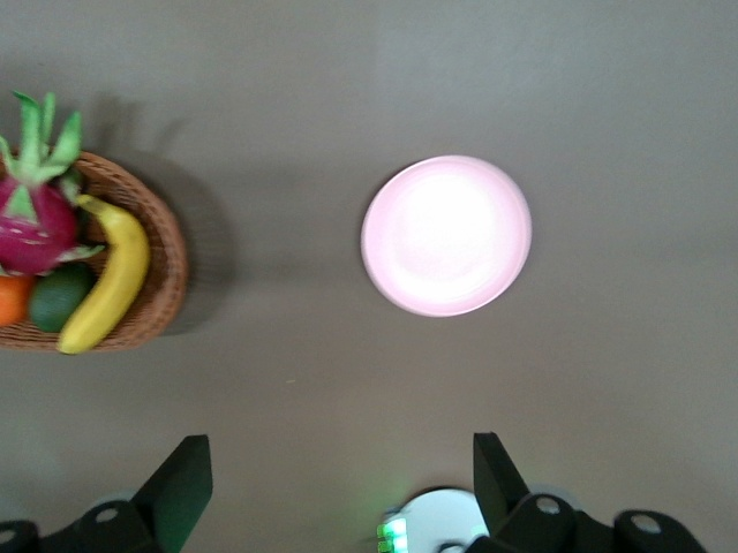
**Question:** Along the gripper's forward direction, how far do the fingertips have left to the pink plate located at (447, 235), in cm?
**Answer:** The pink plate located at (447, 235): 38.4 centimetres.

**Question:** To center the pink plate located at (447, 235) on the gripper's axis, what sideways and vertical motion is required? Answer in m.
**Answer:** It's 0.106 metres to the right and 0.067 metres up in the gripper's frame.

